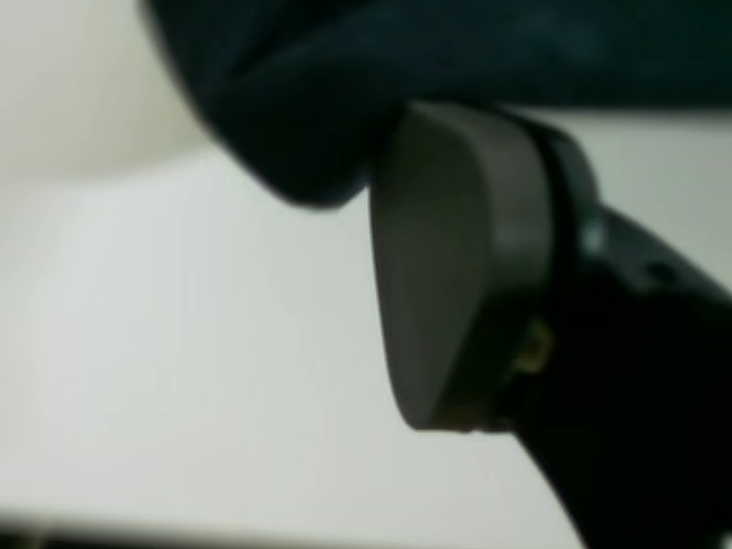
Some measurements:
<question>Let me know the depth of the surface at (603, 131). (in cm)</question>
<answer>16.6 centimetres</answer>
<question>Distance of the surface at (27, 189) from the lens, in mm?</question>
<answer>192 millimetres</answer>
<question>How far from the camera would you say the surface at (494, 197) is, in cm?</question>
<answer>7.9 centimetres</answer>
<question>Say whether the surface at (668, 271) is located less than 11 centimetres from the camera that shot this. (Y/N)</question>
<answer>Y</answer>
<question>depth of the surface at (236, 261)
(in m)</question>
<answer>0.195 metres</answer>
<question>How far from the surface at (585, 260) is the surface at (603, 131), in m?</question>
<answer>0.094 metres</answer>
